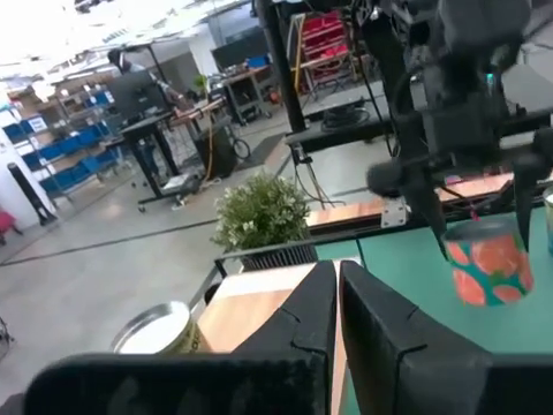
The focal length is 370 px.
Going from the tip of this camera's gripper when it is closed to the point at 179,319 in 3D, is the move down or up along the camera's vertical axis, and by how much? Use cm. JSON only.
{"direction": "down", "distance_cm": 6.9}

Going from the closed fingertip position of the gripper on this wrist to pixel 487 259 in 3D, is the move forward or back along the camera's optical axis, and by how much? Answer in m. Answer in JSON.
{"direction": "forward", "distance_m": 0.176}

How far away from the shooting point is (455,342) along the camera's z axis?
59mm

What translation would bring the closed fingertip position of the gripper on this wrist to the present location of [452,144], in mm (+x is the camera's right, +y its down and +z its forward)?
(125, -71, 186)

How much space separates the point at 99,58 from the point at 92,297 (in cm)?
361.7

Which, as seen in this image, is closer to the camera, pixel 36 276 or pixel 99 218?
pixel 36 276

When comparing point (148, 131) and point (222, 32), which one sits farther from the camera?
point (222, 32)

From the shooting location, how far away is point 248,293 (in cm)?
47.5

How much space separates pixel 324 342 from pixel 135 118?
488.6cm

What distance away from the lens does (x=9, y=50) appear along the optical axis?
4864mm

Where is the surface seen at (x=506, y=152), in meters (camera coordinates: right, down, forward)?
(0.200, -0.048, 0.311)

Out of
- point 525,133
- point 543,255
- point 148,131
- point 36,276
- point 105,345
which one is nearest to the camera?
point 543,255

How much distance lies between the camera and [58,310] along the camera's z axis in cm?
296.7

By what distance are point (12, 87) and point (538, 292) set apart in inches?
236.22

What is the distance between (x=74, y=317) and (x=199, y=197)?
1.865 m

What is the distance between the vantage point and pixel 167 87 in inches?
183.65

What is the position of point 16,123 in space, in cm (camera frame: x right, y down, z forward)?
(-329.3, -106.1, 495.9)

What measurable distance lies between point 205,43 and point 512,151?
5.642 m

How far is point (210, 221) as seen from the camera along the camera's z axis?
3.546 meters

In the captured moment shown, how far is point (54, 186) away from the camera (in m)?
5.246

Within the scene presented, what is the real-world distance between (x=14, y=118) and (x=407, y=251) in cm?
569.1

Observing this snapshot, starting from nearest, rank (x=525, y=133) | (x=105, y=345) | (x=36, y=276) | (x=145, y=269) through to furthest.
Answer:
(x=525, y=133) → (x=105, y=345) → (x=145, y=269) → (x=36, y=276)

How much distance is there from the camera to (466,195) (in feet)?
2.510

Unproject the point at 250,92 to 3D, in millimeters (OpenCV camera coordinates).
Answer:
(-382, -1734, 5704)

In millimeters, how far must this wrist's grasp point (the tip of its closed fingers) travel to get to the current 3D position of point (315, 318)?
41

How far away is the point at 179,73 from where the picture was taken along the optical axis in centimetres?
511.5

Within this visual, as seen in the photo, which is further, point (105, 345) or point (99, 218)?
point (99, 218)
